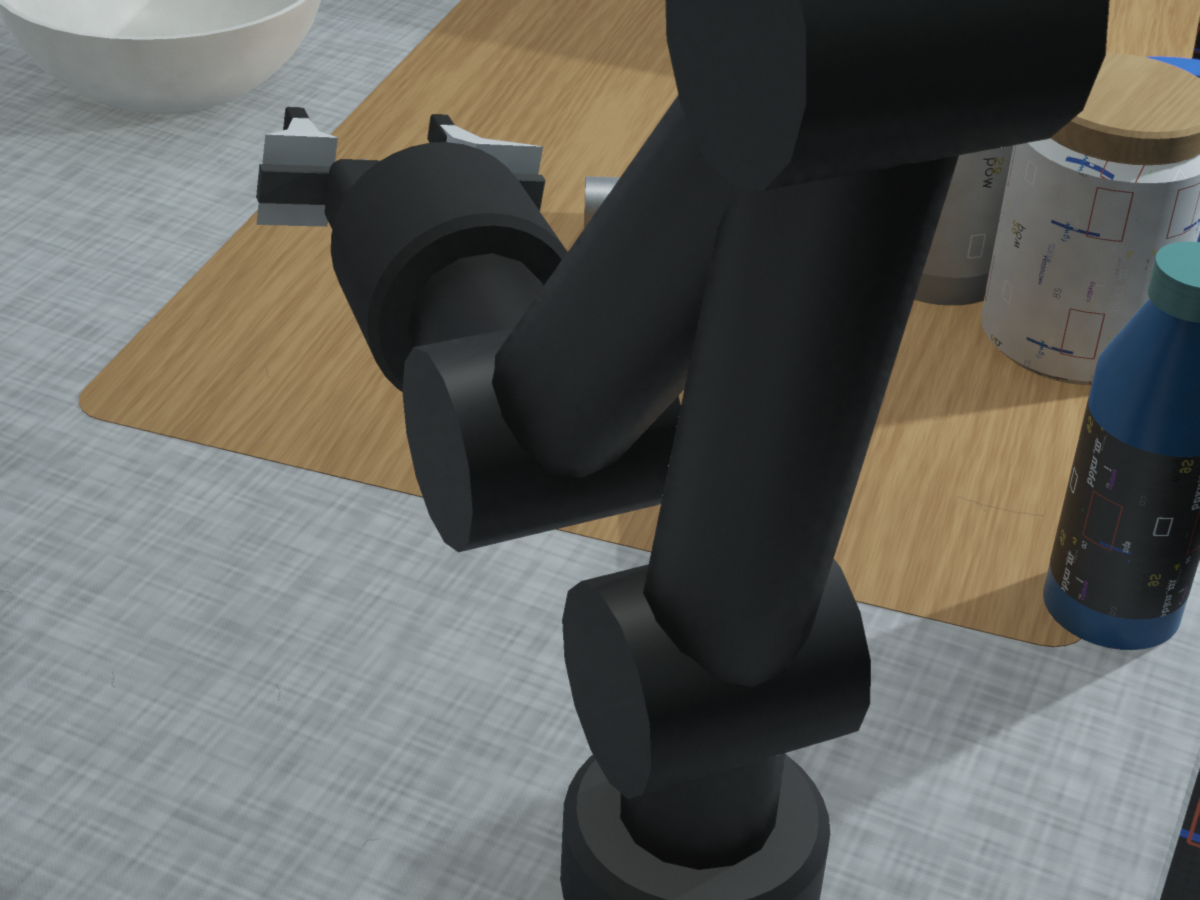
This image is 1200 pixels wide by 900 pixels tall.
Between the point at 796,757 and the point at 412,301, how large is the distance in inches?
7.86

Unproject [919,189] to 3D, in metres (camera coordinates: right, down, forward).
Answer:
(0.066, -0.054, 0.396)

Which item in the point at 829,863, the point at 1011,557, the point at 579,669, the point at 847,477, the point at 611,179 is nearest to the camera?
the point at 847,477

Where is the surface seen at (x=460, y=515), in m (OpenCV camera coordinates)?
(-0.041, 0.019, 0.557)

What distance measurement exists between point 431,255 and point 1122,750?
0.946 ft

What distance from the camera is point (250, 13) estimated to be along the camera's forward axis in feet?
3.475

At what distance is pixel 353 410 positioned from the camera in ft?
2.608

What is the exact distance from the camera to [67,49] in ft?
3.069

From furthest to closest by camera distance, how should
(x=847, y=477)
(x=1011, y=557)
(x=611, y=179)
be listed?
(x=611, y=179) → (x=1011, y=557) → (x=847, y=477)

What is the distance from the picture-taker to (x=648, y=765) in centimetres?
51.1

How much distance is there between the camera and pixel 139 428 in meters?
0.779

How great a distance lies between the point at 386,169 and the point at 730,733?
0.245m

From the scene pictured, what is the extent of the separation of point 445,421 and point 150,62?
458mm

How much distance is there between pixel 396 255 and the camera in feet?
2.016

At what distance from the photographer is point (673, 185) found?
428 millimetres

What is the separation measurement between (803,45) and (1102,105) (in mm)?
462

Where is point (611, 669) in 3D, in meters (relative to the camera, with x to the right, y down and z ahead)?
(0.003, 0.060, 0.522)

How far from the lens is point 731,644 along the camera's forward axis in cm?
49.9

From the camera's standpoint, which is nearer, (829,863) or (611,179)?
(829,863)

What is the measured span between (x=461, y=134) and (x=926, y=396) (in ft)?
0.752

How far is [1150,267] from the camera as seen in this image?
792 millimetres

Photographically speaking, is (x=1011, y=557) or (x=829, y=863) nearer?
(x=829, y=863)
